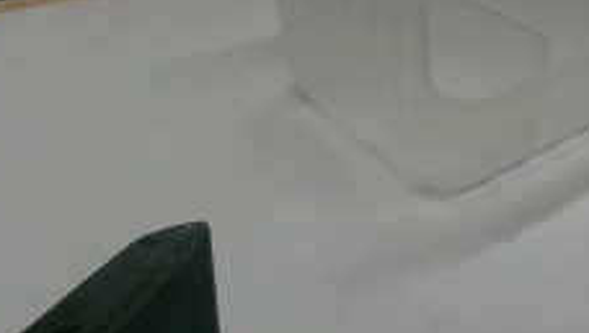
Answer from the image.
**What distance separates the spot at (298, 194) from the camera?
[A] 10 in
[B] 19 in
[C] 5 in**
A

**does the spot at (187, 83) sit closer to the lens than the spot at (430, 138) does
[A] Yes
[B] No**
B

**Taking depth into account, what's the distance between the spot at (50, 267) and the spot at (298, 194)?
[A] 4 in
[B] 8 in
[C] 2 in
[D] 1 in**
A

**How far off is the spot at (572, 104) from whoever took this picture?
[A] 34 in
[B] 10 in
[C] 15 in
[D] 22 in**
B

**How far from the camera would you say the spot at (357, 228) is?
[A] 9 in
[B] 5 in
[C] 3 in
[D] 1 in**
A

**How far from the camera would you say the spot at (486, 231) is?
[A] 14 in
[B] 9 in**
B

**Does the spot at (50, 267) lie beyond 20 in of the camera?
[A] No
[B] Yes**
A

